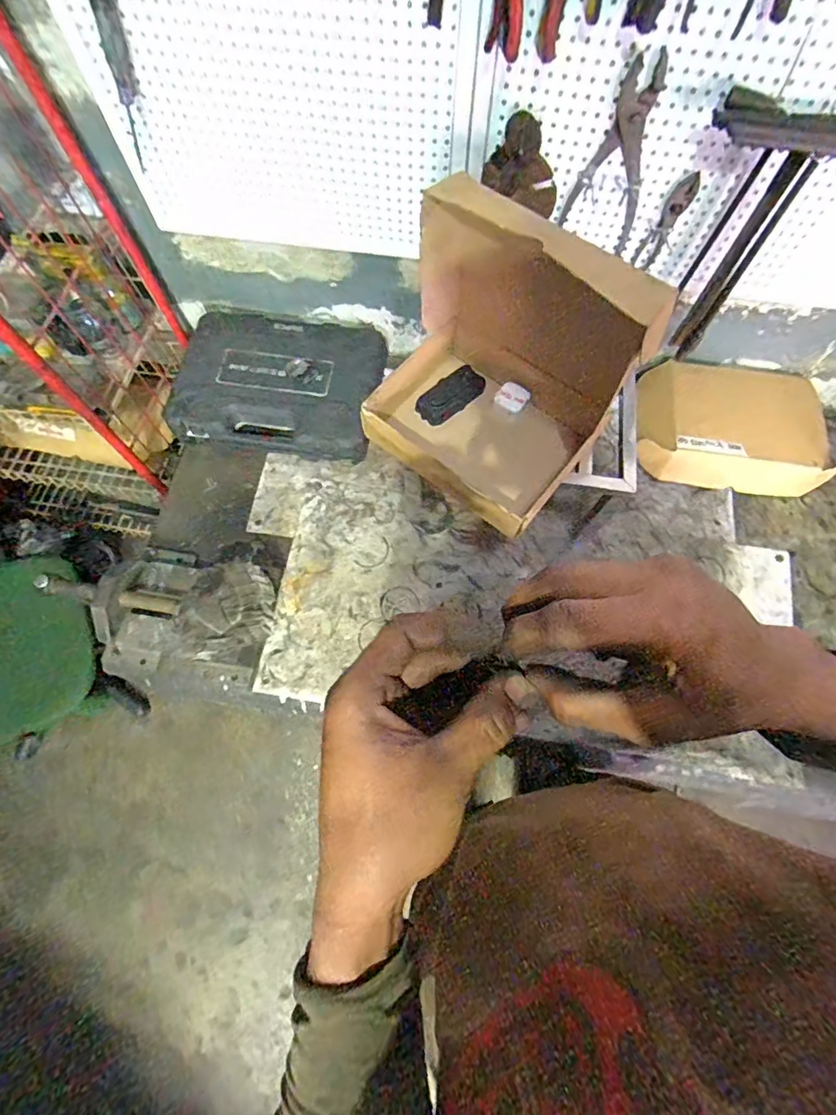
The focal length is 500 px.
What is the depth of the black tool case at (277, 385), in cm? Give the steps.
Edge pixels: (184, 354), (382, 381)
Physical size across the view ≈ 39.0 cm
Size in pixels = √((382 − 184)² + (381 − 354)²) = 200 px
Depth = focal length × physical size / size in pixels = 500 × 39.0 / 200 = 97.5 cm
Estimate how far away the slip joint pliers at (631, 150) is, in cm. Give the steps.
Edge pixels: (641, 52), (560, 226)
Physical size across the view ≈ 24.4 cm
Size in pixels = √((641 − 560)² + (226 − 52)²) = 192 px
Depth = focal length × physical size / size in pixels = 500 × 24.4 / 192 = 63.5 cm
